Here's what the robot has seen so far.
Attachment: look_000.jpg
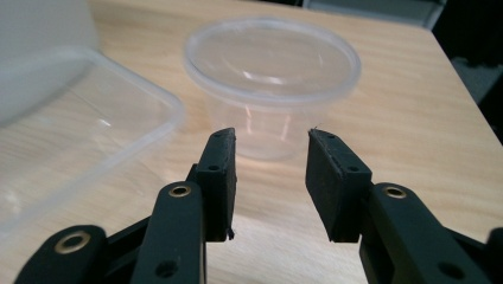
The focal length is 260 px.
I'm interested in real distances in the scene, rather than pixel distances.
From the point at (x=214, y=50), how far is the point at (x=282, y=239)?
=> Approx. 13.8 centimeters
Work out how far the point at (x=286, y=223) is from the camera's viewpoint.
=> Approx. 15.9 centimeters
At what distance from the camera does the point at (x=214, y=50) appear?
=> Approx. 18.9 centimeters
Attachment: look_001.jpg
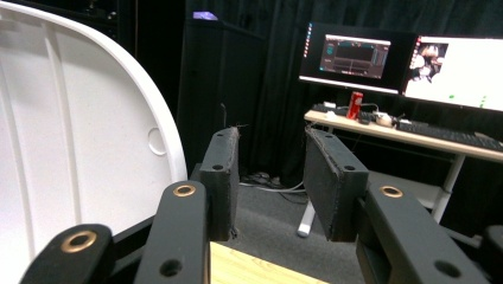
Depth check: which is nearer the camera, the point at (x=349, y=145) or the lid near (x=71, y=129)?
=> The lid near (x=71, y=129)
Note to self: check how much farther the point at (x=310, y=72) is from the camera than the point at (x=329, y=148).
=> Approx. 157.3 centimeters
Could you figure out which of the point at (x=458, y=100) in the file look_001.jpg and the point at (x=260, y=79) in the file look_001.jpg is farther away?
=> The point at (x=260, y=79) in the file look_001.jpg
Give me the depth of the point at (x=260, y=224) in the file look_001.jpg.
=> Approx. 162.8 centimeters
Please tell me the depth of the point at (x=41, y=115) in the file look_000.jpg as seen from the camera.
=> Approx. 21.5 centimeters
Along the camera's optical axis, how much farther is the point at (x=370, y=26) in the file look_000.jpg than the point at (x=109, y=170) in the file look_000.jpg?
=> Approx. 23.3 centimeters
